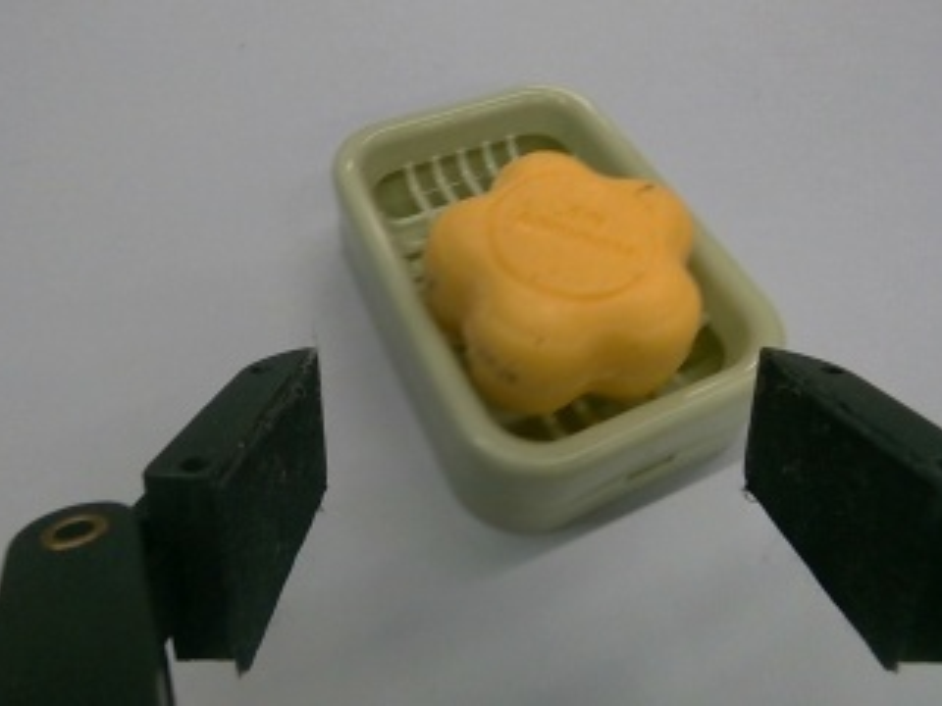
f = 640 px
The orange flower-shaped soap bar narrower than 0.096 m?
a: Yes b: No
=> a: Yes
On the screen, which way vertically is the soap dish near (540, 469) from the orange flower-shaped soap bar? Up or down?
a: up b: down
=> b: down
